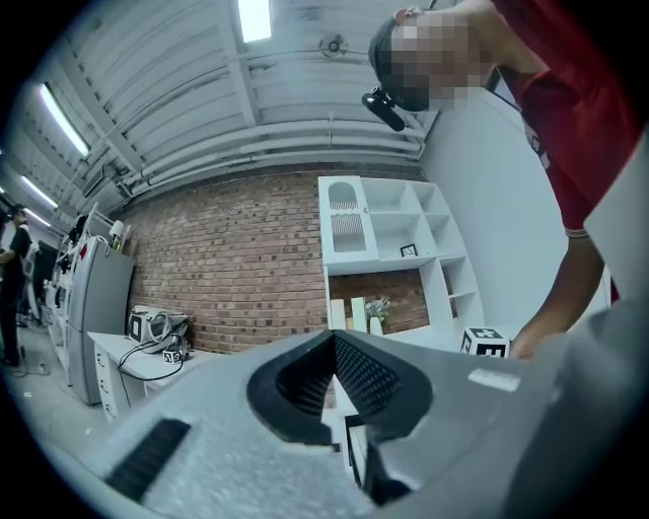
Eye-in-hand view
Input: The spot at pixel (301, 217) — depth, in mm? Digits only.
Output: 1255
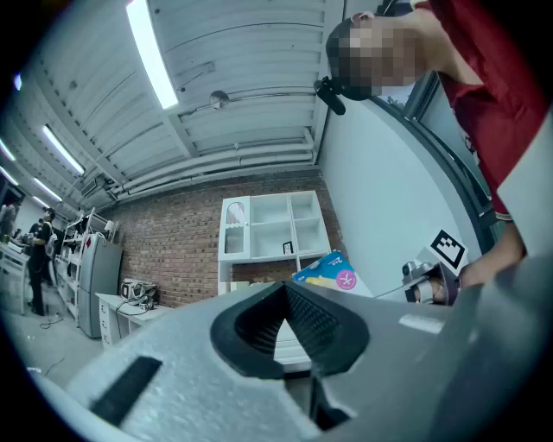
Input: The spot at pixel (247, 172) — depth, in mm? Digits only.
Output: 1874
